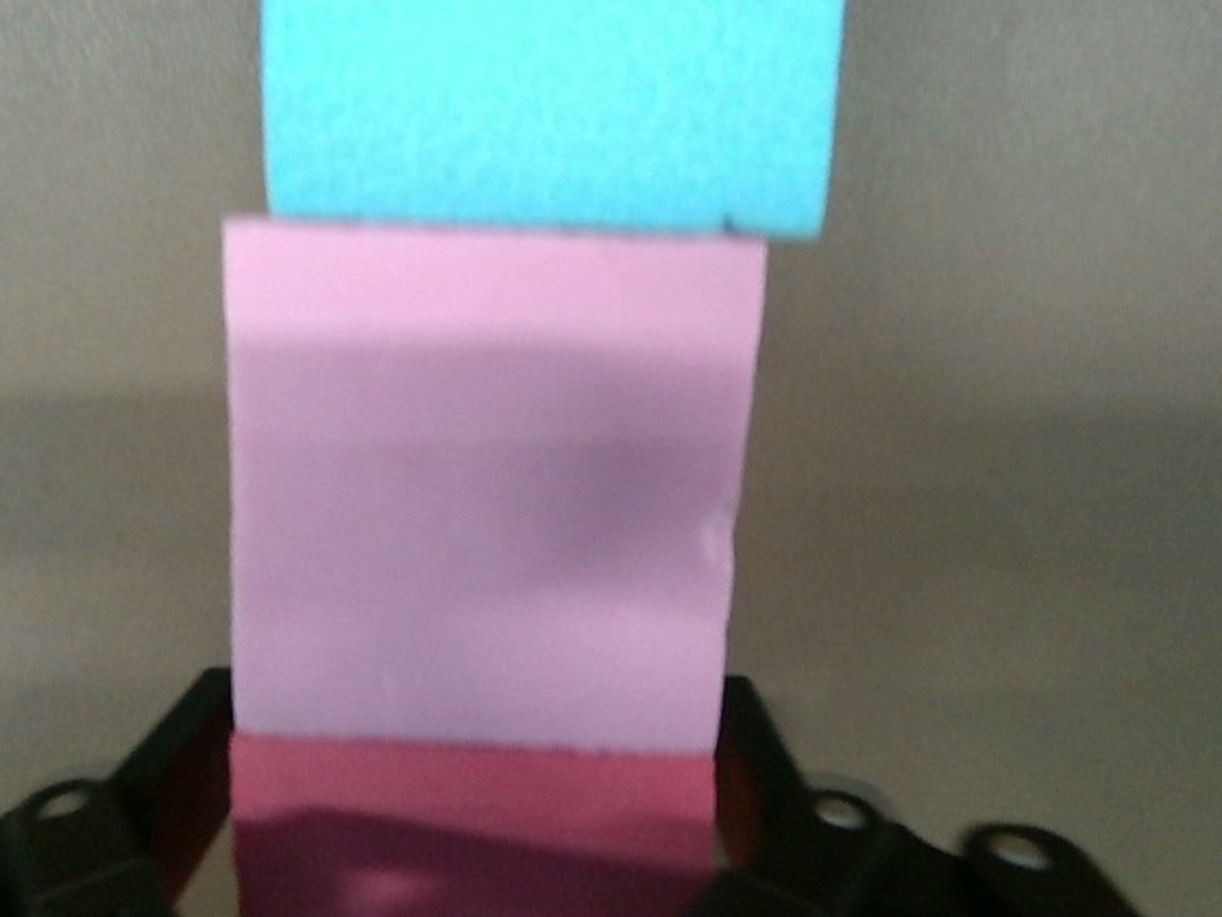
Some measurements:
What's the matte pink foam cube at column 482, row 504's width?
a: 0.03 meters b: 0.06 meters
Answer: b
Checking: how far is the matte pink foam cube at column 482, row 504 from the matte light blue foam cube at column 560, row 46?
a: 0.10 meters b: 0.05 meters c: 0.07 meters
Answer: b
